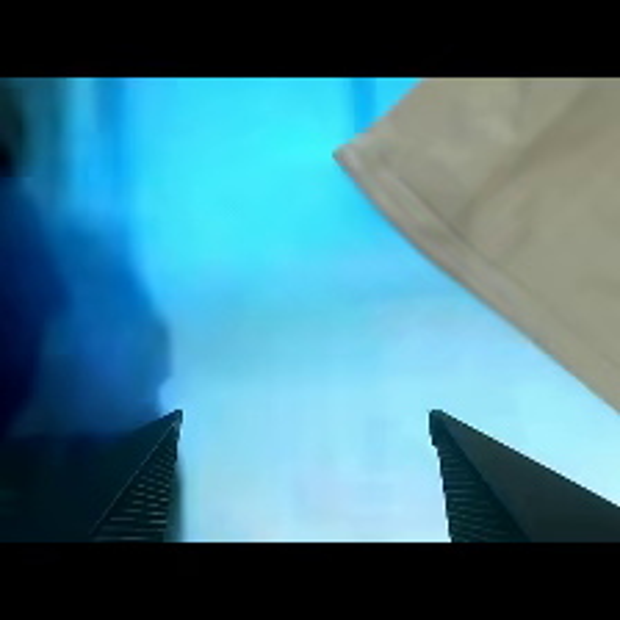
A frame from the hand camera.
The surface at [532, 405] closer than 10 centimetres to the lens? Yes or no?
no

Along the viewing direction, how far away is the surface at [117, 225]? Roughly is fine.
36 centimetres

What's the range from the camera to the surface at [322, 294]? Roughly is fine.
34 centimetres

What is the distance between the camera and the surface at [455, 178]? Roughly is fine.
33 centimetres

